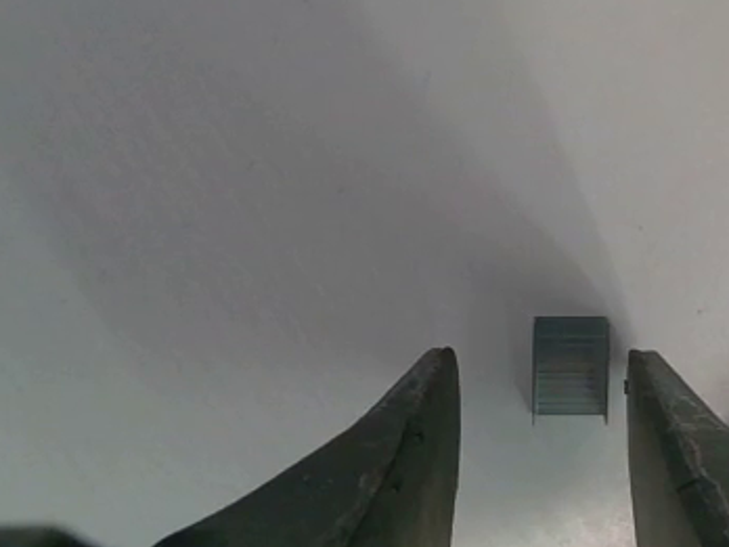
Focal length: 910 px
Please report the distance between the lens and the surface at (671, 137).
around 14.1 cm
The surface at (568, 258): less than 6.8 cm from camera?
nope
Say the depth of the surface at (608, 275).
around 14.6 cm
